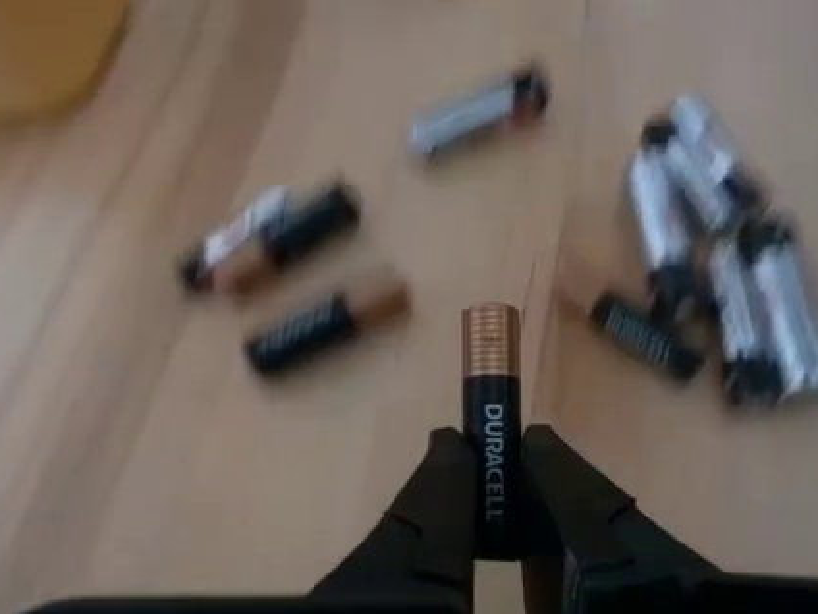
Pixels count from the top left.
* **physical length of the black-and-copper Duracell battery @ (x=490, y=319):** 4.1 cm.
